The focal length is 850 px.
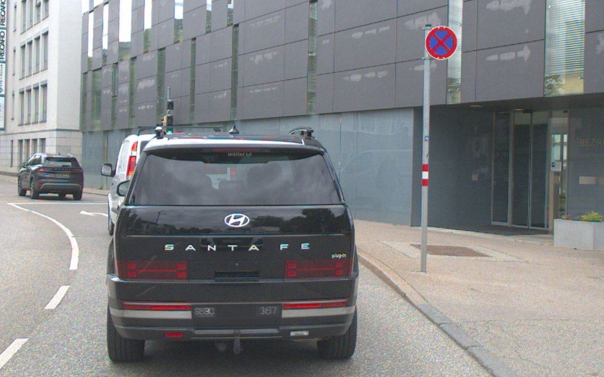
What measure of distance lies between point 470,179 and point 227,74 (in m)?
11.7

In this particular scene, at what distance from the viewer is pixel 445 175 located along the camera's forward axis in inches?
830

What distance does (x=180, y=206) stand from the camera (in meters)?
5.67

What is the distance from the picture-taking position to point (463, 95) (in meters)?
18.8

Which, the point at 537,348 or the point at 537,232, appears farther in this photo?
the point at 537,232

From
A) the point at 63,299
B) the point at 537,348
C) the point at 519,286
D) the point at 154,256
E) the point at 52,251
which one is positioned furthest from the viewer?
the point at 52,251

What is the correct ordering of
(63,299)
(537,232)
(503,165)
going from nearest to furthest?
(63,299)
(537,232)
(503,165)

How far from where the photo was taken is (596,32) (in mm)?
15492

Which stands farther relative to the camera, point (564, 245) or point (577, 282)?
point (564, 245)

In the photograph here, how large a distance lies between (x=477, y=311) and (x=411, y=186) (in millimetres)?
12327

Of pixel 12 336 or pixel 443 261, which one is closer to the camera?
pixel 12 336

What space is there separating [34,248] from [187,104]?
19425mm

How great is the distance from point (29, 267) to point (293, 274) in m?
7.40

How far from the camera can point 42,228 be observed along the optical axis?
18504 mm

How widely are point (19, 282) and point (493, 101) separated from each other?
11.3 meters

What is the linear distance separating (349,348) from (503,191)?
16.2 metres

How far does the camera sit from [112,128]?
42843mm

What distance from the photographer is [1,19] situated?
69996 mm

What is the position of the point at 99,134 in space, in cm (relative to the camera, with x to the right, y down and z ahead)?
(-1104, -281, 4577)

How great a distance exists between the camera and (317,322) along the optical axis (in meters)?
5.77

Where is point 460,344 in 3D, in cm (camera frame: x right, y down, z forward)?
(132, 124, 721)

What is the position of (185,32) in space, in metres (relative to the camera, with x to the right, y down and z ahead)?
(-4.67, -5.93, 33.68)

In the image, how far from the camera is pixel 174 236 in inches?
224
